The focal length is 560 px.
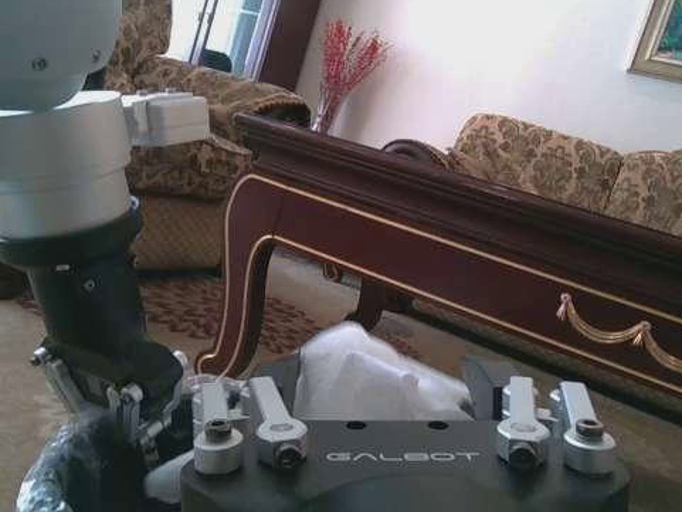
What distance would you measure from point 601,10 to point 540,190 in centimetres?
104.3

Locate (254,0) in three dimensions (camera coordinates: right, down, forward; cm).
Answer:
(-48.5, -143.7, 309.5)

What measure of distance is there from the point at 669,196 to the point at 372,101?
1.64 m

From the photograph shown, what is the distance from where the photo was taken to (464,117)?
2.98 meters

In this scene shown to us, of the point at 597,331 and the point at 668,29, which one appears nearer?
the point at 597,331

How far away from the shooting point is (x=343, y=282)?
2415 mm

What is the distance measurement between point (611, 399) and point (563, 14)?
6.420 ft

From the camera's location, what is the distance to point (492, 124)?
2.64 metres

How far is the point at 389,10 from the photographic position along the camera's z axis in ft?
10.31

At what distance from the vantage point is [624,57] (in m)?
2.65

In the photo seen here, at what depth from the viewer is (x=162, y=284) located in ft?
5.28

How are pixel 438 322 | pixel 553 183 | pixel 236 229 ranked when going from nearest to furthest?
pixel 236 229
pixel 438 322
pixel 553 183

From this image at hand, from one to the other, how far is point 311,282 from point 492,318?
1441 millimetres

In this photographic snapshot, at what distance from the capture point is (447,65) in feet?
9.88

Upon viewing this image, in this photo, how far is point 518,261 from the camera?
83.0 cm

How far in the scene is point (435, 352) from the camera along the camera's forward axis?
5.884 ft

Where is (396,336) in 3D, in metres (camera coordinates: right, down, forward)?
(0.181, 0.263, 1.813)

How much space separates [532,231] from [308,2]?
2.83 metres

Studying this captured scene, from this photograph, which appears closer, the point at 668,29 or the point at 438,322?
the point at 438,322

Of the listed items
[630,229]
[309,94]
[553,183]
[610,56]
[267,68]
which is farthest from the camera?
[309,94]

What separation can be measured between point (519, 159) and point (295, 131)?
185.6 cm

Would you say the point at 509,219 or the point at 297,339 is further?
the point at 297,339

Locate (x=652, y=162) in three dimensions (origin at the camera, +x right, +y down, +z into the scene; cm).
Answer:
(137.3, -41.2, 238.4)
